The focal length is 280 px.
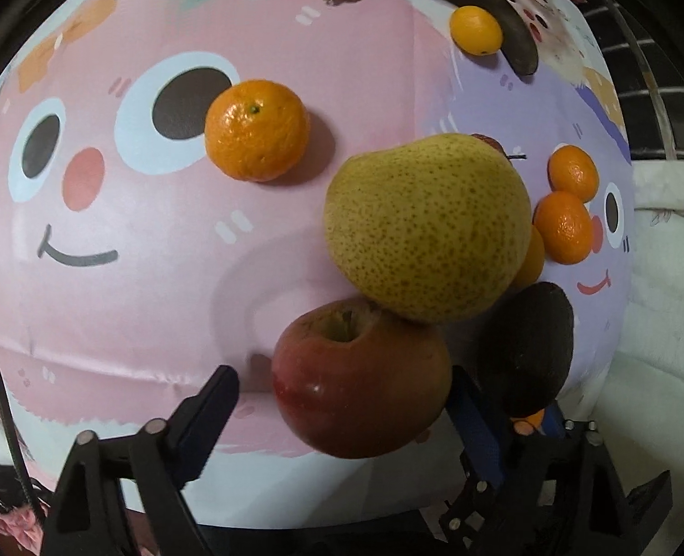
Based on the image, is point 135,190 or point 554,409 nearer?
point 135,190

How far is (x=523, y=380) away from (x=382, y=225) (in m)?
0.110

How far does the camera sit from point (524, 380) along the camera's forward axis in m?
0.109

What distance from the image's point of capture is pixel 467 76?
0.401 ft

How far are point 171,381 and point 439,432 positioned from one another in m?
0.168

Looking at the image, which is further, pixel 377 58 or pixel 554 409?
pixel 554 409

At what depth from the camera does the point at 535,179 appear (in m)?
0.143

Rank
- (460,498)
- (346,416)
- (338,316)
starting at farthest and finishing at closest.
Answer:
1. (460,498)
2. (338,316)
3. (346,416)

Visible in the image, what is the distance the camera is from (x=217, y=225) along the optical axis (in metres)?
0.112

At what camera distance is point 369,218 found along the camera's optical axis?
0.215 ft

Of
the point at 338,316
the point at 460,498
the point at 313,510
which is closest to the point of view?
the point at 338,316

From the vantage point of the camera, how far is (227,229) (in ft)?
0.371

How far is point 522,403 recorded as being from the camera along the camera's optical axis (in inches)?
4.37

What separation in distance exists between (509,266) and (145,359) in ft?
0.518

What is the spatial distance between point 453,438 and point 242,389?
148 mm

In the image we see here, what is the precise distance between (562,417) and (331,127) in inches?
8.93

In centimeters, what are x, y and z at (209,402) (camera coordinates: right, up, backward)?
(-4.6, -4.2, -8.2)

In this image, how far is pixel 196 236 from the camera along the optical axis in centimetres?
11.0

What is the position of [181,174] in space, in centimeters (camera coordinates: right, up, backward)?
(-7.1, 4.7, -10.4)

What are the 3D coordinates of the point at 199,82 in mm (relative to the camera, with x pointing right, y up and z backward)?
(-66, 94, -96)

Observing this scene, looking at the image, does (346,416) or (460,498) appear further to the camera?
(460,498)

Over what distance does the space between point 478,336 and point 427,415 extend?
3.60 inches

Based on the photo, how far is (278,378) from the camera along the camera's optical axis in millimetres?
84
